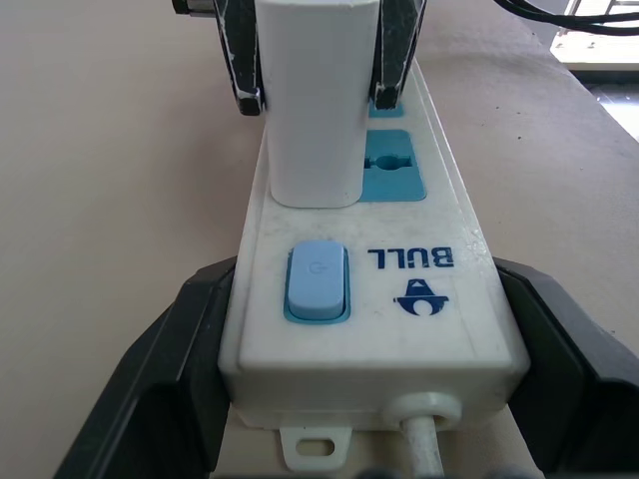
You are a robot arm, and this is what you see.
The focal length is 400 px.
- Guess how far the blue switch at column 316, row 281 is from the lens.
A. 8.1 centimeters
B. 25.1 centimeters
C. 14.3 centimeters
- A.
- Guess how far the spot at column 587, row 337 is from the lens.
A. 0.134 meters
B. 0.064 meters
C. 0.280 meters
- B.
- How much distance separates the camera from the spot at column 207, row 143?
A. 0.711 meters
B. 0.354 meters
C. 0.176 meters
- C.
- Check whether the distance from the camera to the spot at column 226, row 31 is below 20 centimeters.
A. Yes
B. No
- A.
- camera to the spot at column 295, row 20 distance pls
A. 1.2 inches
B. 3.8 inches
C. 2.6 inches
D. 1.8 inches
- C.
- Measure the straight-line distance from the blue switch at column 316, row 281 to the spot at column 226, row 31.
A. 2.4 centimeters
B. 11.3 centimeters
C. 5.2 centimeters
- C.
